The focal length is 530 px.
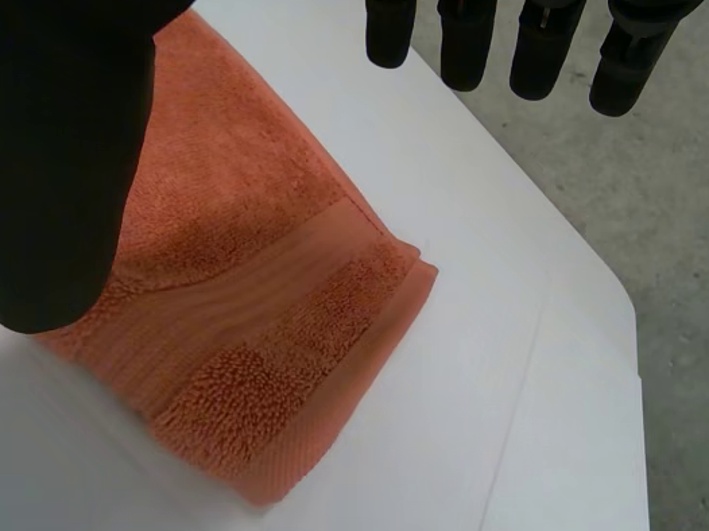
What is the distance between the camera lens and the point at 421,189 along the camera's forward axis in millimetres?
398

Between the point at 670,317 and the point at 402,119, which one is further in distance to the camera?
the point at 670,317

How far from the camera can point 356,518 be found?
0.658 ft

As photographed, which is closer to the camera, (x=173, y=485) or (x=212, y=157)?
(x=173, y=485)

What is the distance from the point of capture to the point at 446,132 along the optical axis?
0.514 m

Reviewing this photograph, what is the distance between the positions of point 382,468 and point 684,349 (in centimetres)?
55.0

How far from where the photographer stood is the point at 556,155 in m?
0.592

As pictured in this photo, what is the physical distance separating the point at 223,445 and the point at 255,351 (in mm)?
40

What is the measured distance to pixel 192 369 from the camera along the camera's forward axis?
0.620ft

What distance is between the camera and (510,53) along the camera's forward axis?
57.0 cm

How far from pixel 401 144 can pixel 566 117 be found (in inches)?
9.90

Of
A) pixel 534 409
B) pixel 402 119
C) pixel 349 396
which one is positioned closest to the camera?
pixel 349 396

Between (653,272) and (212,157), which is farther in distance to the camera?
(653,272)

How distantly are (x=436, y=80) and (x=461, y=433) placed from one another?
439 mm

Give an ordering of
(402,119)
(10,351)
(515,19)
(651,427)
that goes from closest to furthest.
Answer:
1. (10,351)
2. (402,119)
3. (515,19)
4. (651,427)

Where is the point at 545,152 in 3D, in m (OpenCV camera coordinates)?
(0.215, -0.127, 0.596)

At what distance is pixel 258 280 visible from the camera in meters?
0.235

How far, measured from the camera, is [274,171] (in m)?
0.279

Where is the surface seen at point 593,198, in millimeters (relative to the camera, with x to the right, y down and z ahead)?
(270, -75, 593)

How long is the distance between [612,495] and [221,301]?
276mm

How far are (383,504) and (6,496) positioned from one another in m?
0.132

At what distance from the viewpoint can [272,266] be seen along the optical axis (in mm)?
245

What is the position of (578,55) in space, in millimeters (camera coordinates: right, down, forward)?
(231, -216, 543)
